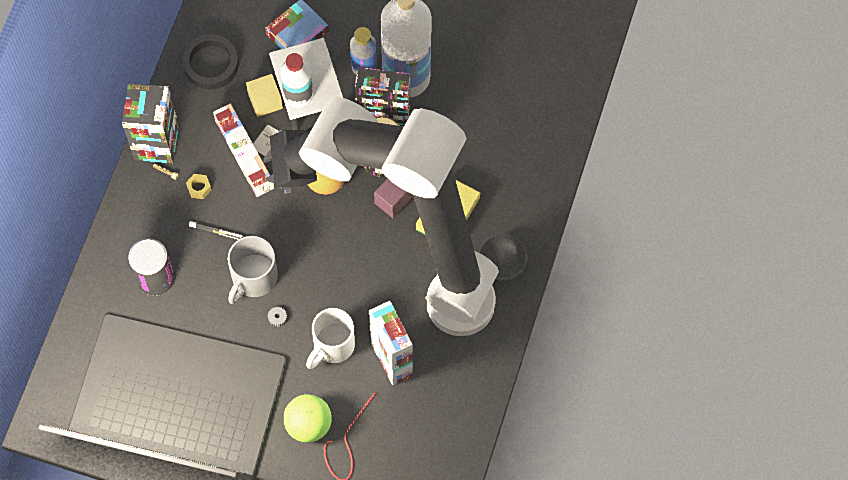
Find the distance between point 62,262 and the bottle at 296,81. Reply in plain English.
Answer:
Point 62,262 and the bottle at 296,81 sit about 0.94 m from each other.
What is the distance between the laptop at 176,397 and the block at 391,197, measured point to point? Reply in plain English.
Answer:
The distance of the laptop at 176,397 from the block at 391,197 is about 0.51 m.
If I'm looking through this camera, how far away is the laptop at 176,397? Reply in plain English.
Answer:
The laptop at 176,397 sits 3.45 m from the camera.
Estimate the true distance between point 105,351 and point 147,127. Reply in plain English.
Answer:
The segment joining point 105,351 and point 147,127 has a length of 0.40 m.
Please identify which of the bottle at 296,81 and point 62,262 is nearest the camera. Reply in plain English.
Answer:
In the depth comparison of the bottle at 296,81 and point 62,262, the closer one is the bottle at 296,81.
